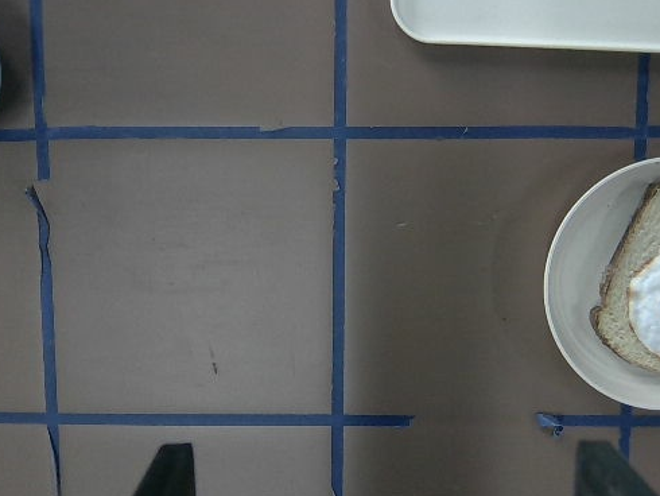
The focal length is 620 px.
Please verify whether the lens is less than 100 centimetres from the surface at [291, 247]. Reply YES or NO.
Answer:
YES.
How far away from the viewer does the surface at [361, 96] sit?
Answer:
49.4 centimetres.
Tell me the distance from the viewpoint to the surface at [298, 26].
Answer:
48.8 centimetres.
What distance is the surface at [454, 228] from the camera at?
Answer:
50.6 centimetres.
depth of the surface at [591, 14]
Answer:
48.1 centimetres.
